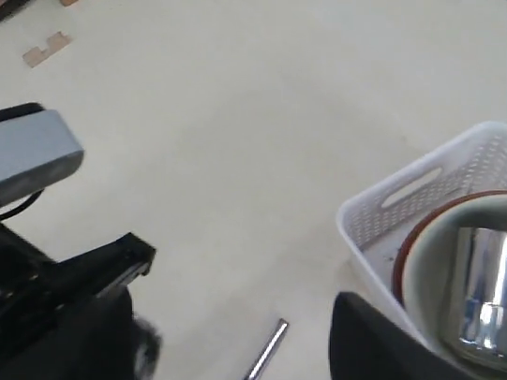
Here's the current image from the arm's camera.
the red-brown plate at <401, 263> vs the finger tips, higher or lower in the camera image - higher
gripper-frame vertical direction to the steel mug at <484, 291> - down
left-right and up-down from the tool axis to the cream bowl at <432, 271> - 0.148 meters to the right, 0.083 meters down
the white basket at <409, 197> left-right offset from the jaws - 0.150 meters to the right
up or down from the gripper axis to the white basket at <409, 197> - down
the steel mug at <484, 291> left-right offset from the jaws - 0.163 meters to the right
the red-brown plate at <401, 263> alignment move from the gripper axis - 0.138 meters to the right, 0.091 meters down
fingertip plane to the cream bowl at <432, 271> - 0.185 meters
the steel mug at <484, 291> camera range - 0.288 meters
